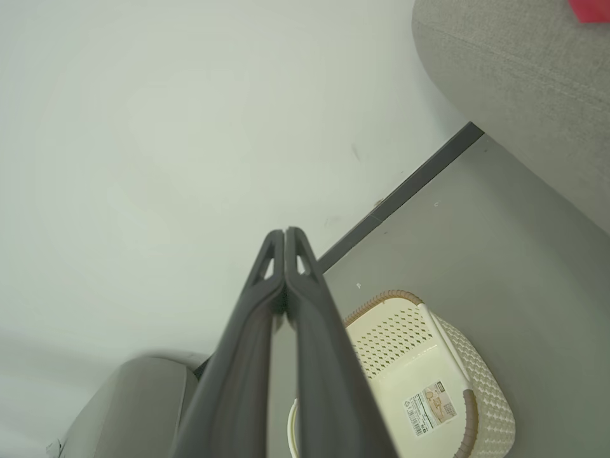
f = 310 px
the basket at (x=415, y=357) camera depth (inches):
21.8
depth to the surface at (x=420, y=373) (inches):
21.2
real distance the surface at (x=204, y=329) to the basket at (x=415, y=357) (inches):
28.4
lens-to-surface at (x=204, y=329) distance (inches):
40.7
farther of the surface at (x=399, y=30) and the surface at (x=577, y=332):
surface at (x=399, y=30)
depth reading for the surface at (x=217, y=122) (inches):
21.9
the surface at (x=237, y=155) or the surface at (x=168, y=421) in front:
surface at (x=237, y=155)
